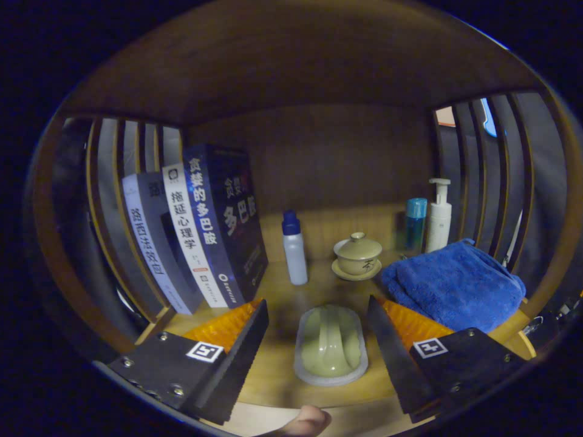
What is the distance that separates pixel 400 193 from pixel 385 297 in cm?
24.8

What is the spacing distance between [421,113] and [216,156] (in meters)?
0.424

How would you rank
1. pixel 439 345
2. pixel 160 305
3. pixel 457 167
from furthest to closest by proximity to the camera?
pixel 457 167 > pixel 160 305 > pixel 439 345

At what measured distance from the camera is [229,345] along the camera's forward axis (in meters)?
0.077

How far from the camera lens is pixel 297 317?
0.234m

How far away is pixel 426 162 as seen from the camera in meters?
0.342

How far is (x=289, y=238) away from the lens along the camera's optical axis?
0.286m

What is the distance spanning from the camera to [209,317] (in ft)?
0.790

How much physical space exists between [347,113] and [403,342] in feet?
1.319

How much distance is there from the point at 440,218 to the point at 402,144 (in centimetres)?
19.0

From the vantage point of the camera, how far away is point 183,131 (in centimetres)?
32.3

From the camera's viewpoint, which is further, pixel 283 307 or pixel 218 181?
pixel 283 307

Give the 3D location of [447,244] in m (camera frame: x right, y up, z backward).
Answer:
(0.322, -0.059, -0.318)

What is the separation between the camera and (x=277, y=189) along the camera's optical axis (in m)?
0.369

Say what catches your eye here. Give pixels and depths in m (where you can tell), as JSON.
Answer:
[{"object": "saucer", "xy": [350, 277], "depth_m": 0.291}, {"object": "blue cap", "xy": [291, 223], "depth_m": 0.287}, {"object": "teal bottle", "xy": [415, 223], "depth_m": 0.304}, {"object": "pale green oblong dish", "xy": [331, 346], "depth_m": 0.134}, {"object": "wooden countertop", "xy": [275, 376]}, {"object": "white pump bottle", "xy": [439, 217], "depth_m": 0.294}]

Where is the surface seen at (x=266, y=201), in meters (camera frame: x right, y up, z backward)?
(-0.047, 0.038, -0.374)

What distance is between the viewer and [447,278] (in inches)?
6.73

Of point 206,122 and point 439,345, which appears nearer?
point 439,345
